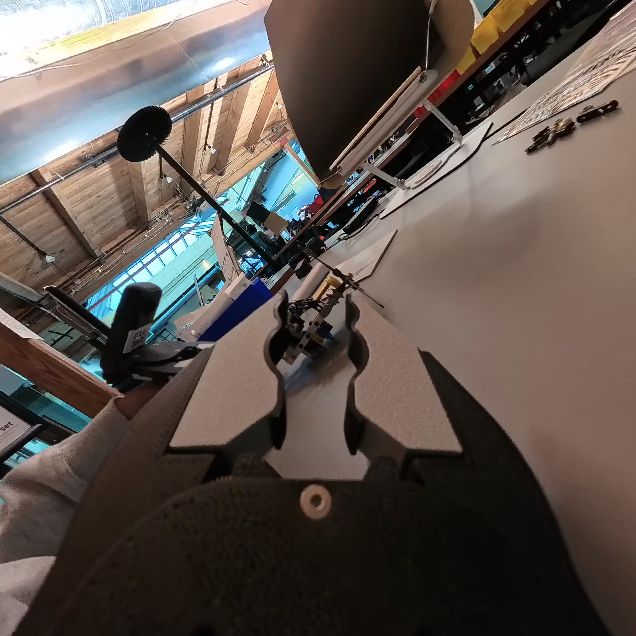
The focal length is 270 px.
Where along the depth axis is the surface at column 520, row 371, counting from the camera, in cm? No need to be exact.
13 centimetres
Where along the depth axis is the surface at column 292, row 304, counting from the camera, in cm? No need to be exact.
31 centimetres
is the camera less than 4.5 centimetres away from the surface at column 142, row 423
No
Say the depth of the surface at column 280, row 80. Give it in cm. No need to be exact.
60 centimetres
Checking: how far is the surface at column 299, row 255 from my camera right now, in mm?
1004 millimetres
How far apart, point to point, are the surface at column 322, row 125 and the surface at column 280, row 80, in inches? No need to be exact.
7 inches
